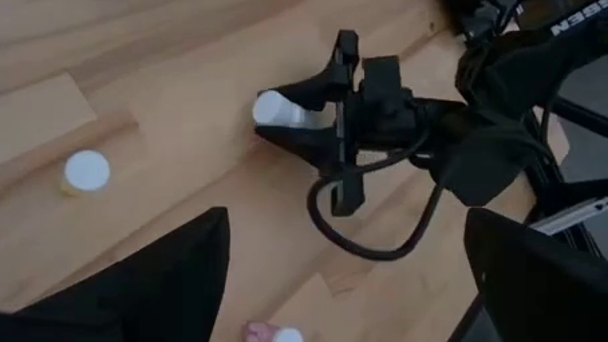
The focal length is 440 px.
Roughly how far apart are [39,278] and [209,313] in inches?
11.04

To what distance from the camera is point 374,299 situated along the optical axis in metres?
0.49

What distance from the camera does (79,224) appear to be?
0.33 m

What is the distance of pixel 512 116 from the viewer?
39.3 centimetres

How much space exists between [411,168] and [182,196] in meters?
0.30

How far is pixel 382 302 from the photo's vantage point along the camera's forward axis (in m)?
0.50

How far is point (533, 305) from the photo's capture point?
7.9 cm

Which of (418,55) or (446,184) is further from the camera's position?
(418,55)

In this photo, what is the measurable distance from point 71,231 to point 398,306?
357 mm

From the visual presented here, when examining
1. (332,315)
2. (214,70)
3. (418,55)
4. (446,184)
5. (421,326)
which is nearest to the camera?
(446,184)

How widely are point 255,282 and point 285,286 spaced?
0.04 m

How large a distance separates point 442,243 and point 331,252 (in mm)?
188

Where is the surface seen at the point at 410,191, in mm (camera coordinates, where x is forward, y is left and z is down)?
(552, -136, 25)

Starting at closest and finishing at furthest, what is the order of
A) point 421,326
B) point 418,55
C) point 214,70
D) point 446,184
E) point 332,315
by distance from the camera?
point 446,184, point 214,70, point 332,315, point 421,326, point 418,55

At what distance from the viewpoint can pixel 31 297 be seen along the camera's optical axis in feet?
1.02

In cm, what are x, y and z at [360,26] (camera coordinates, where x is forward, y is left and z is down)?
(54.1, -7.2, -18.3)

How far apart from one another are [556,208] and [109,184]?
2.234 ft

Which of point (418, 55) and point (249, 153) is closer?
point (249, 153)

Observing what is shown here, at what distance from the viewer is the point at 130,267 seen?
73mm

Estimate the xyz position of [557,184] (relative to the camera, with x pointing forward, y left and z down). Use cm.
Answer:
(71.8, -42.7, 2.3)

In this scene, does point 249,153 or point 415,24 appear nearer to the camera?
point 249,153

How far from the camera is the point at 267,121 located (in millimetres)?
404

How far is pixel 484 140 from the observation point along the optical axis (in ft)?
1.10
